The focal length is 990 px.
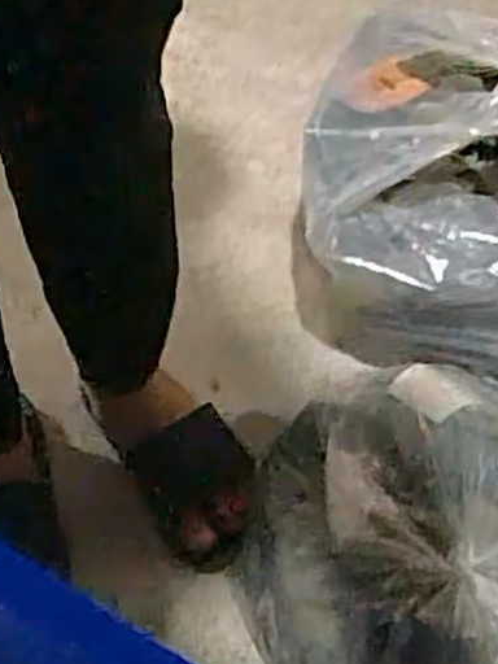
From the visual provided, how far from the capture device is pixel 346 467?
80.4cm

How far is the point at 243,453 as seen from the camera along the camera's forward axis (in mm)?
973

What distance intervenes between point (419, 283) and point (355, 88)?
0.210 metres

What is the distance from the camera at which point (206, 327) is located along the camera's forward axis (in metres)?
1.123

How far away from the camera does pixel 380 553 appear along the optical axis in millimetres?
728

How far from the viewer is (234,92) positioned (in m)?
1.347

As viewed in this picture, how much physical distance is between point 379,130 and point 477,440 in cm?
30.9

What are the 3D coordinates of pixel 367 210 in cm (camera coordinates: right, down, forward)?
(11.1, -10.9, 94.3)

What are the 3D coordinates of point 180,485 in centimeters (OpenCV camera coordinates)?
(-6.6, 15.0, 95.8)

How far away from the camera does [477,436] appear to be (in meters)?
0.790

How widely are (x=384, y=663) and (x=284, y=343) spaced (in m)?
0.469

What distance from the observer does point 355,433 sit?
2.727 feet

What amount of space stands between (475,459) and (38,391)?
1.435 feet

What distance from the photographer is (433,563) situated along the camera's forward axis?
73.1cm

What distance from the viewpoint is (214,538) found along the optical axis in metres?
0.932

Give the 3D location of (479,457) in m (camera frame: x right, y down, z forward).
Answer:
(0.184, 0.100, 0.781)

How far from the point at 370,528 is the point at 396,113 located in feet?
1.284

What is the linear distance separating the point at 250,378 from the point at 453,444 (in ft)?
1.044
